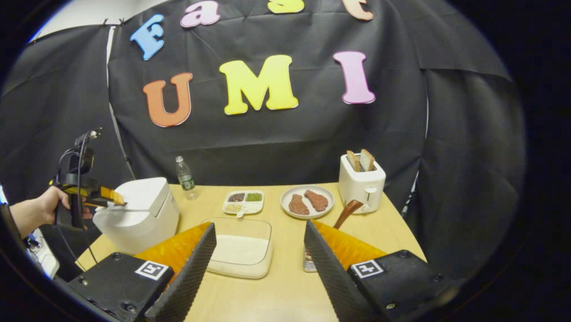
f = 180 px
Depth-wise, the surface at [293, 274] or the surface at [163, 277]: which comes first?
The surface at [163, 277].
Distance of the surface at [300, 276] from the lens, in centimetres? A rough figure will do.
34 cm.
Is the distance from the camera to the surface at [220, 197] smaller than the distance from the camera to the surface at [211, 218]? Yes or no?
No.
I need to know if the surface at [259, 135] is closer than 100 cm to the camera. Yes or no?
Yes.
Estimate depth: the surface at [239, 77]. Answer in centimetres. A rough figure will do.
73 cm.
